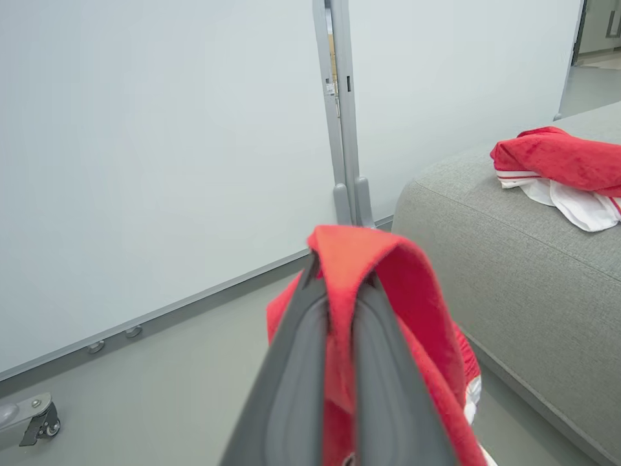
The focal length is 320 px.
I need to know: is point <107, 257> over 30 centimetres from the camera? yes
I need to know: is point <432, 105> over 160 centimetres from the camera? no
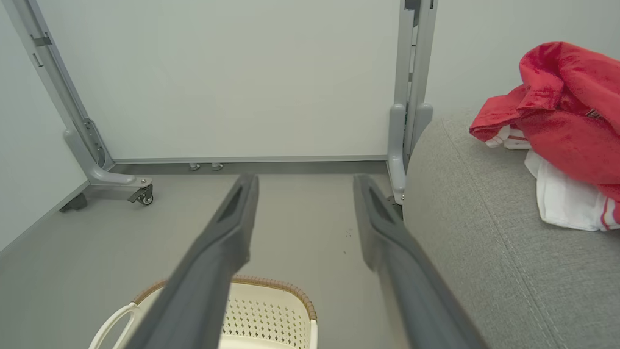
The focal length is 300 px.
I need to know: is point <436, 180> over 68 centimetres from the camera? no
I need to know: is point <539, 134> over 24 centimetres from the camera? yes
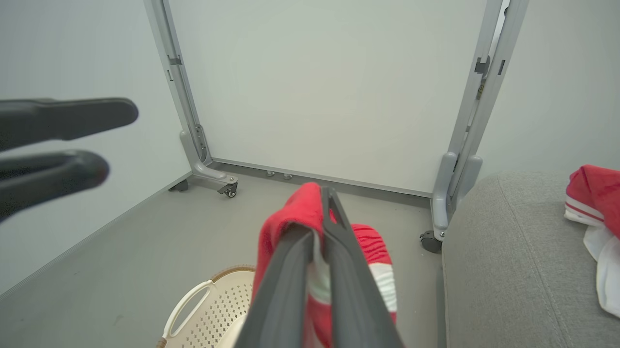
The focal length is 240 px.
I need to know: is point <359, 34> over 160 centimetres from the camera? no
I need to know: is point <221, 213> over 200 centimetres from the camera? no
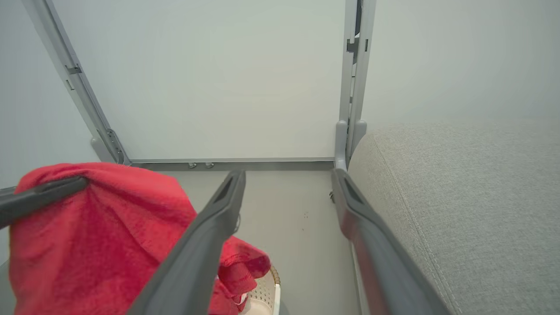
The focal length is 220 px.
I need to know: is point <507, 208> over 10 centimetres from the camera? yes
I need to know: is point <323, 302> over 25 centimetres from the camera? yes
